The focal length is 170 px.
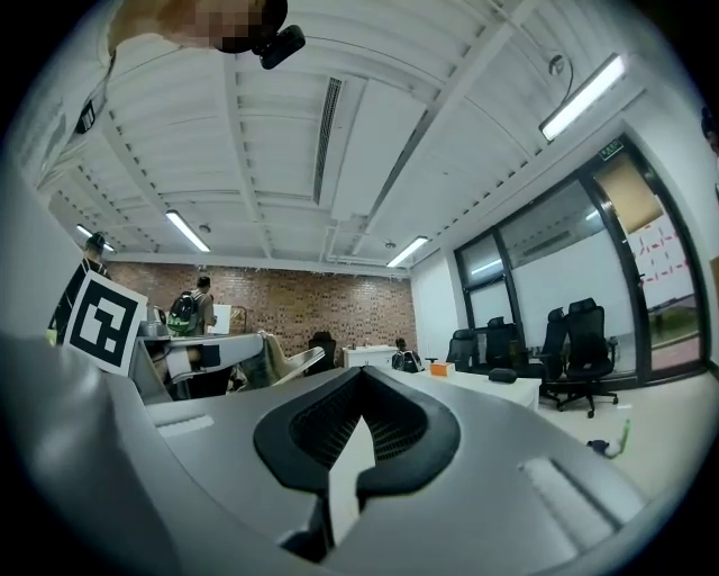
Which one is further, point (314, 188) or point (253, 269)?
point (253, 269)

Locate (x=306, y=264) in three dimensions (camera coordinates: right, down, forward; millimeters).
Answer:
(-1218, -430, 3630)

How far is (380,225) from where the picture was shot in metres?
2.963

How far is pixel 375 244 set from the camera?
350.7 centimetres

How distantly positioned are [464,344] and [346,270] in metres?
2.795

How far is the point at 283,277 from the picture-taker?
11.319 feet

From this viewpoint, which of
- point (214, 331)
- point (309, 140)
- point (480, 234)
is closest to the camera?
point (309, 140)

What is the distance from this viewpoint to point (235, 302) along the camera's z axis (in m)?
2.979

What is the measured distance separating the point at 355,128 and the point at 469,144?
1.325 meters

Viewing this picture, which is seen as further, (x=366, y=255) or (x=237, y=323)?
(x=366, y=255)

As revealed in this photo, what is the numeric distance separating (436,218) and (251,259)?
3809mm

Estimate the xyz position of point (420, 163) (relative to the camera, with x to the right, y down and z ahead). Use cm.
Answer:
(71.5, -145.1, 172.5)

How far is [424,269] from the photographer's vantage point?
3.858 meters

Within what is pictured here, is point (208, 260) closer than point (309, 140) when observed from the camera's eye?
No

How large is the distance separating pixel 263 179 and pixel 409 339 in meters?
4.184

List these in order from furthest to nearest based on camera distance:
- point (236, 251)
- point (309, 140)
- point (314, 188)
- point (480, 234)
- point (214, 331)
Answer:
point (236, 251)
point (480, 234)
point (214, 331)
point (314, 188)
point (309, 140)

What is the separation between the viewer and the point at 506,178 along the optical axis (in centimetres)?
172.5

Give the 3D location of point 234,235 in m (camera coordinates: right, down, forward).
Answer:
(-2.486, -0.953, 2.800)

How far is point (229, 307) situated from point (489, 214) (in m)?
4.658

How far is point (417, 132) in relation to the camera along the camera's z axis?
4.267ft

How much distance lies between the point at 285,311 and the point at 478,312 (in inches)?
146.66

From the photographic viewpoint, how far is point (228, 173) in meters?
1.599

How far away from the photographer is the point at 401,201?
2.383 m
